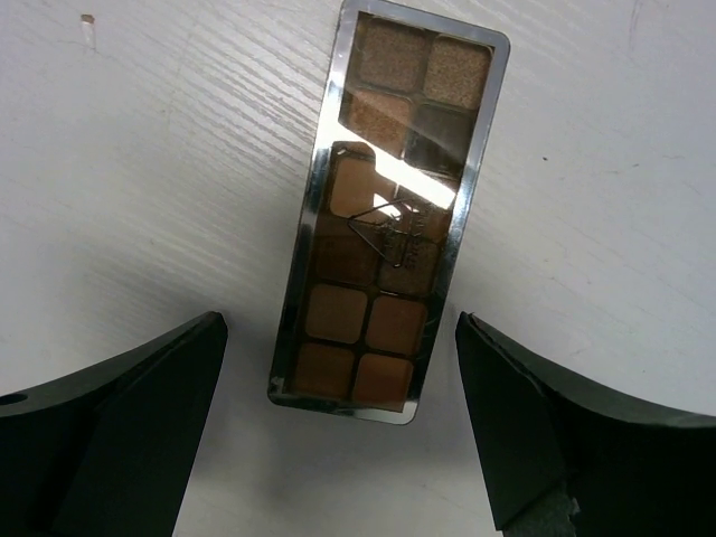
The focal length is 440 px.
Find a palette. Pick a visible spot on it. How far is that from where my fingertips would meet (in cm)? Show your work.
Where the fingertips would meet: pixel (339, 324), depth ≈ 14.9 cm
Palette: pixel (416, 75), depth ≈ 13.5 cm
Ahead = object depth − fingertip depth = 13.5 − 14.9 = -1.4 cm
Right of the fingertips ≈ 2.4 cm
Down from the fingertips ≈ -7.8 cm
Distance = √(ahead² + right² + down²) = √((-1.4)² + 2.4² + (-7.8)²) = 8.3 cm
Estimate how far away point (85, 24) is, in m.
0.128
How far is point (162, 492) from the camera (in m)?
0.104
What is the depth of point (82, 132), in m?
0.134
